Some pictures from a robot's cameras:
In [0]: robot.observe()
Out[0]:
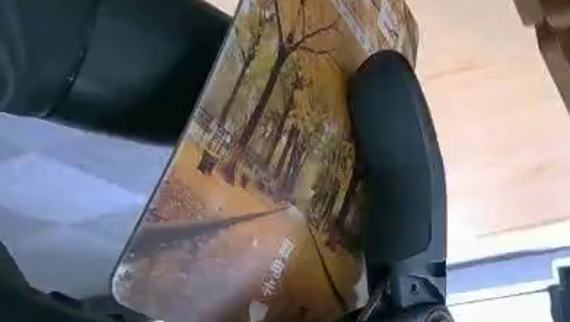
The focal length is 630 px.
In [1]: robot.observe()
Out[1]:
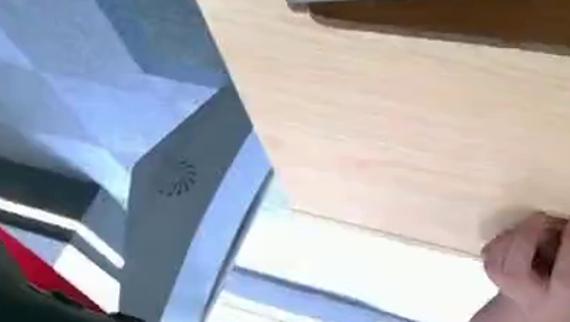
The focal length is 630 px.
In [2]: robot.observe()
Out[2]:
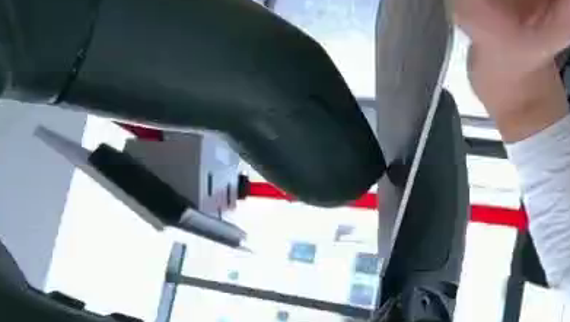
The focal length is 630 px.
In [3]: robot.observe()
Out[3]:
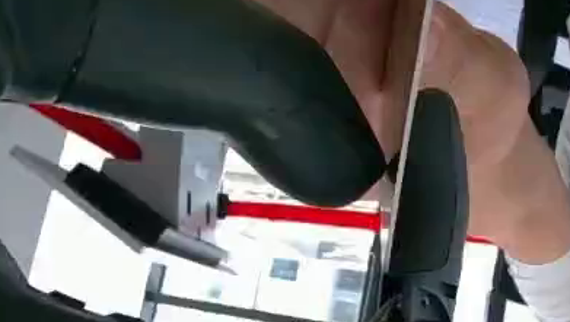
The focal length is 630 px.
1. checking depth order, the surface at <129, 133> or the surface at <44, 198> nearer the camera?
the surface at <129, 133>
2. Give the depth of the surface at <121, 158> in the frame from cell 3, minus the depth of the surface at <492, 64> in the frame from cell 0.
37.5 in
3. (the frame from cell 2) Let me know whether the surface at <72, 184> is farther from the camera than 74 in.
yes
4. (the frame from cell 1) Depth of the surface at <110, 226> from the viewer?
137.9 in
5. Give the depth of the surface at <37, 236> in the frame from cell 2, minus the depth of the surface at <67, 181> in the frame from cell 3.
76.9 in
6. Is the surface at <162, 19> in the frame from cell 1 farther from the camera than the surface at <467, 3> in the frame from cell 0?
yes
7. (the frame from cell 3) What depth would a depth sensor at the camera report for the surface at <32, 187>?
128.7 in
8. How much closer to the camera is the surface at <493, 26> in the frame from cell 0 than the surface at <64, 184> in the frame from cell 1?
124.0 in
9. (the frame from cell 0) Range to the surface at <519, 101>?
14.1 in
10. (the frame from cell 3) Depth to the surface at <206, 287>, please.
153.9 in
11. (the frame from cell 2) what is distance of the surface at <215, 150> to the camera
52.1 in
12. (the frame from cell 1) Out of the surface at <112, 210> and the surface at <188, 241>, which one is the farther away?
the surface at <112, 210>
